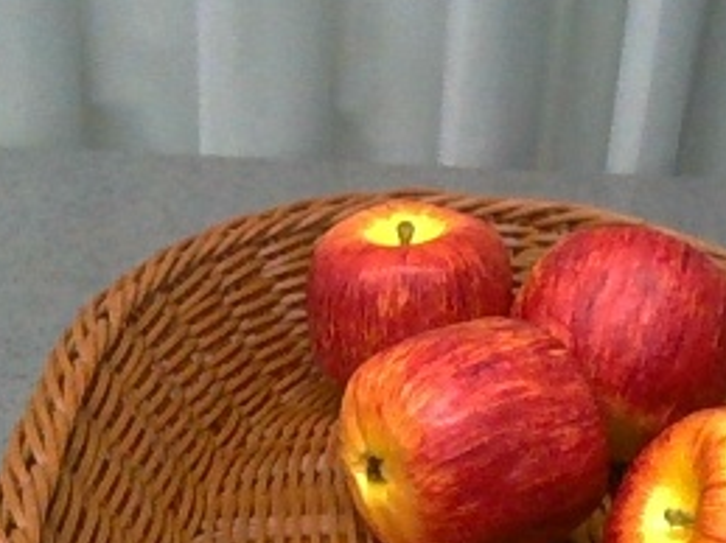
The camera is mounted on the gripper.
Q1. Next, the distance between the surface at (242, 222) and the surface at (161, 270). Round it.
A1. about 4 centimeters

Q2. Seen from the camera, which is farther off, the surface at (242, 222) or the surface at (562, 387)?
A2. the surface at (242, 222)

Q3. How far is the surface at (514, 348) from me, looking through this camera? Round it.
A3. about 29 centimeters

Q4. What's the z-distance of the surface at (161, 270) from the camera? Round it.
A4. about 36 centimeters

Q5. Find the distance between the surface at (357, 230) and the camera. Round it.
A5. about 36 centimeters

